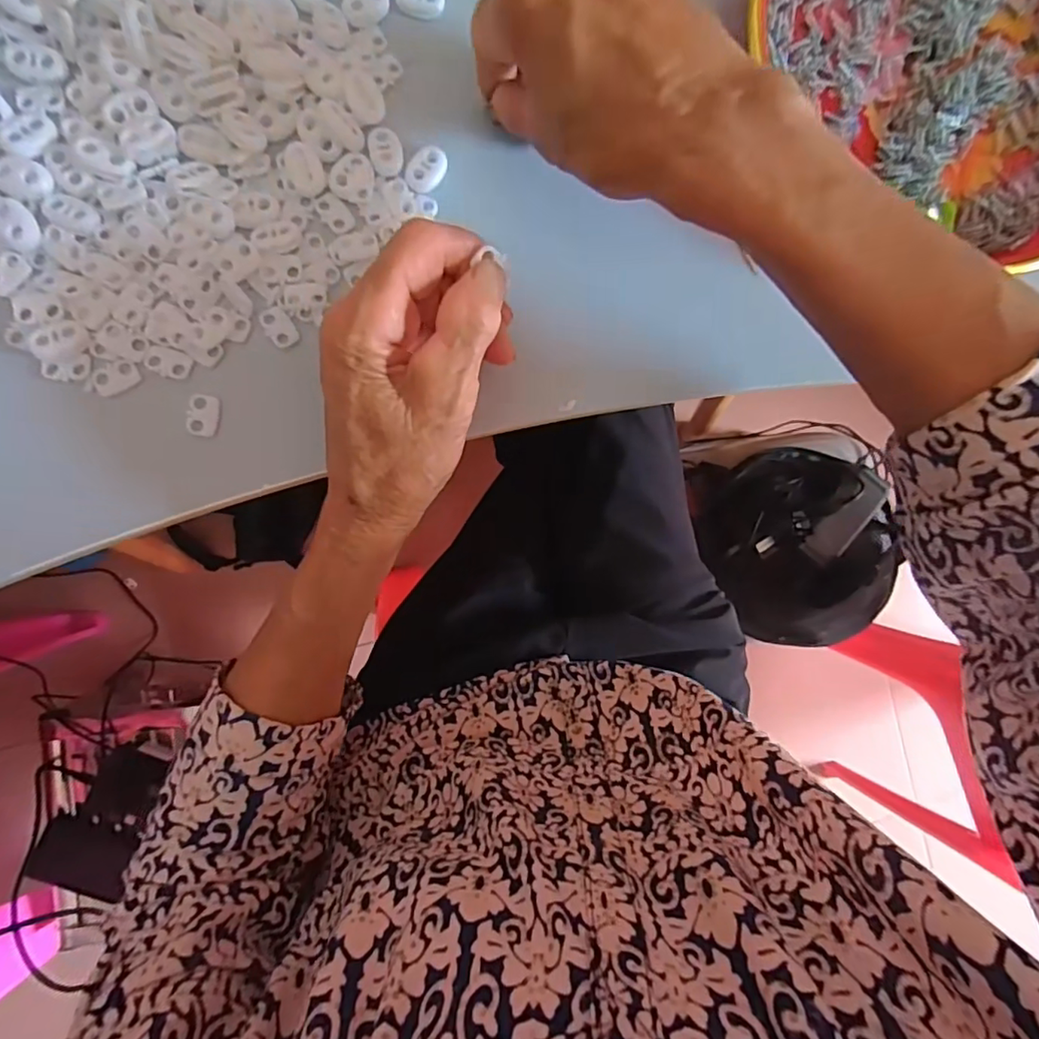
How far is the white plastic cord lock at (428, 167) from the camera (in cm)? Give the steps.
Edge pixels: (426, 146), (426, 194)
Physical span ≈ 2.2 cm
Span in the image = 194 - 146 = 48 px
Focal length ≈ 570 px
Distance from the camera = focal length · physical span / span in the image = 570 · 2.2 / 48 = 26.1 cm
